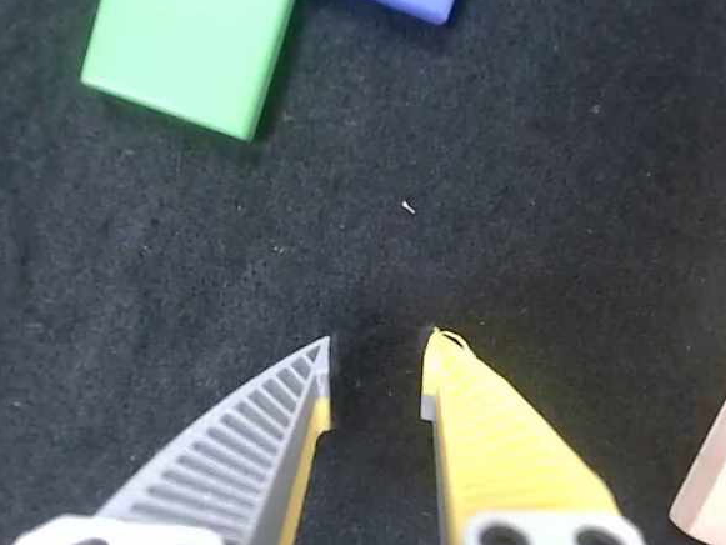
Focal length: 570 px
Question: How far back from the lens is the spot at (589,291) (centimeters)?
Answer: About 13.7 cm

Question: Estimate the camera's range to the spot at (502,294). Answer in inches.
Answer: About 5.4 in

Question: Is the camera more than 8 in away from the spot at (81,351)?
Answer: Nope

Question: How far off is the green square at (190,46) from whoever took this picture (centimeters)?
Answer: About 11.8 cm

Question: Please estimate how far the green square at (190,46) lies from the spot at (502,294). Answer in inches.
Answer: About 3.5 in

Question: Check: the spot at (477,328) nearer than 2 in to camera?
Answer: Nope

